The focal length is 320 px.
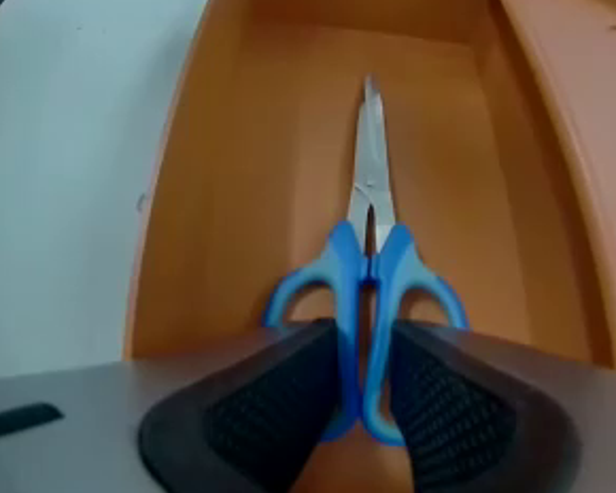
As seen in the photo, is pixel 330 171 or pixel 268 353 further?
pixel 330 171

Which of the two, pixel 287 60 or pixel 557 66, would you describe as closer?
pixel 557 66

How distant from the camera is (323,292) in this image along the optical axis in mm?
128

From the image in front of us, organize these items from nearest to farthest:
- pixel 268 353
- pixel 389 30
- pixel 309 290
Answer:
1. pixel 268 353
2. pixel 309 290
3. pixel 389 30

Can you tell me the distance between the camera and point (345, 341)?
109 millimetres

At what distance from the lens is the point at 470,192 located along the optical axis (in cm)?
14.5

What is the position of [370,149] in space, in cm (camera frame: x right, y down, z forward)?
(2.8, -4.4, 14.0)

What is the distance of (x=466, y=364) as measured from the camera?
74 millimetres

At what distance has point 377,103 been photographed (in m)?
0.15

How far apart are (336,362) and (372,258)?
0.04m

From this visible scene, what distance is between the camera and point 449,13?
141 mm

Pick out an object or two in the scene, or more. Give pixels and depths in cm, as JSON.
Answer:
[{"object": "open orange container", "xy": [292, 141], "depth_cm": 14.7}]

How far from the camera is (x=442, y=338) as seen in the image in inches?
3.34

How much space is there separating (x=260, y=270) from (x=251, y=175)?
43 millimetres

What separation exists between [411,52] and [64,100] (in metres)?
0.20

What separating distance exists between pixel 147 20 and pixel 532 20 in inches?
8.44

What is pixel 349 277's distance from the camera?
0.12 m

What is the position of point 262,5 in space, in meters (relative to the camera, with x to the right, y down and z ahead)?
(-0.030, -0.129, 0.146)
